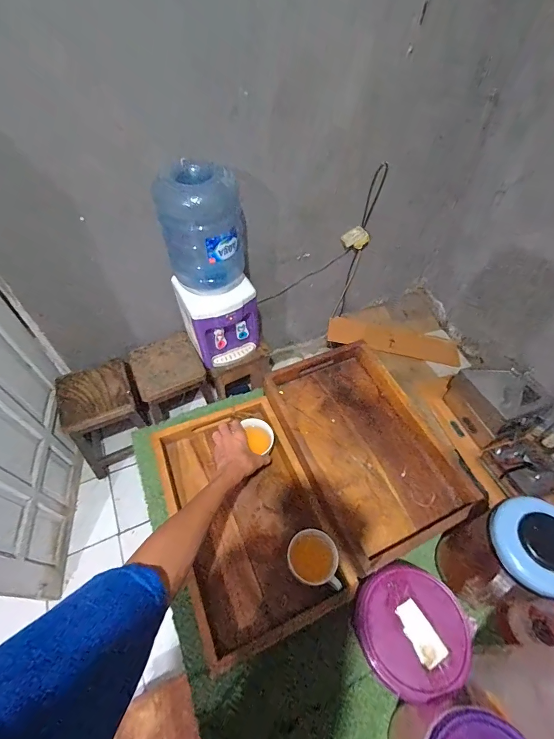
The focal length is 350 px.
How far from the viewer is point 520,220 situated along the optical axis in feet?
5.34

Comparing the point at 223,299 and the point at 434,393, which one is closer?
the point at 223,299

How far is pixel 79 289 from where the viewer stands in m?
1.67

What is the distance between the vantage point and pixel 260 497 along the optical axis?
0.67m

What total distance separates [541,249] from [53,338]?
7.511ft

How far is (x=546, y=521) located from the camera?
460 millimetres

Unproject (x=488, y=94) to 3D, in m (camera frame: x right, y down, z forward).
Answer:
(0.913, -1.184, 1.501)

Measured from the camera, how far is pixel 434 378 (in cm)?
186.9

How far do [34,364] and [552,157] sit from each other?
7.536 feet

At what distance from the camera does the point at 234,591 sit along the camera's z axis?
571 mm

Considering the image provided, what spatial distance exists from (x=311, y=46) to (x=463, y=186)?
1.12m

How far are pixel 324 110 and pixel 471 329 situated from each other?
1337 mm

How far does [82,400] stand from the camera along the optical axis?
1447mm

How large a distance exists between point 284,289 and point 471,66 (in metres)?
1.18

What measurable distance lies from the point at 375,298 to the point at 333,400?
5.429ft

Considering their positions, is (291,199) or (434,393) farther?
(434,393)

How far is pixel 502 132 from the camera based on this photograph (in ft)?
5.10

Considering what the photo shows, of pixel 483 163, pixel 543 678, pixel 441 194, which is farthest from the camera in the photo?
pixel 441 194

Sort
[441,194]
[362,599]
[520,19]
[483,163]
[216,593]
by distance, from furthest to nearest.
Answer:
1. [441,194]
2. [483,163]
3. [520,19]
4. [216,593]
5. [362,599]

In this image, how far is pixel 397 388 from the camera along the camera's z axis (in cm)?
71.8

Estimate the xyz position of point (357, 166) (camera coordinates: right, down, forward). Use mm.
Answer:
(341, -857, 1472)

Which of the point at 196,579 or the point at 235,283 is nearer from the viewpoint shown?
the point at 196,579

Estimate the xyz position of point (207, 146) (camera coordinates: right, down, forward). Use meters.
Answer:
(-0.266, -0.859, 1.340)
